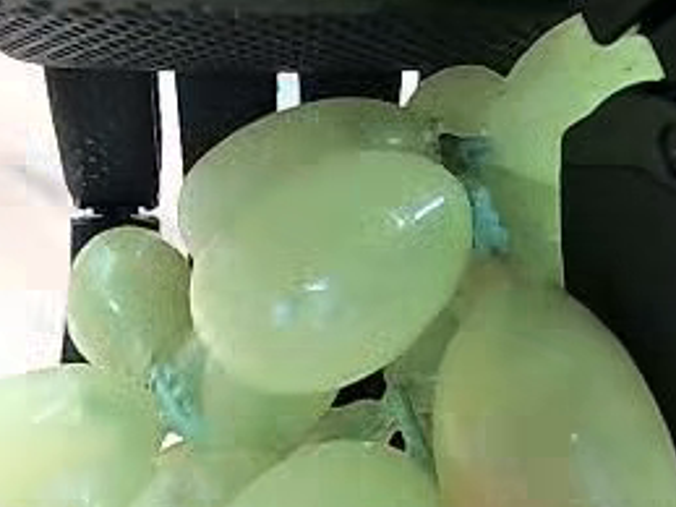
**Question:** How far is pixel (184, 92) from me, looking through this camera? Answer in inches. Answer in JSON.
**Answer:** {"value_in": 4.6}

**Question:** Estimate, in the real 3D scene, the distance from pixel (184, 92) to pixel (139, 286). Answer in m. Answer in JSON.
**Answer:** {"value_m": 0.030}

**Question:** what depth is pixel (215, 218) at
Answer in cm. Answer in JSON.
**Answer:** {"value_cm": 9.0}

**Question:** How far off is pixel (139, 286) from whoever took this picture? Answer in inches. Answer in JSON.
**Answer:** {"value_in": 4.1}

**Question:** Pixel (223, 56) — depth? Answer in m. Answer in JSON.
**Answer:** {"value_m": 0.085}

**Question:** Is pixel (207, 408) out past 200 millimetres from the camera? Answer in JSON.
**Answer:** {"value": false}

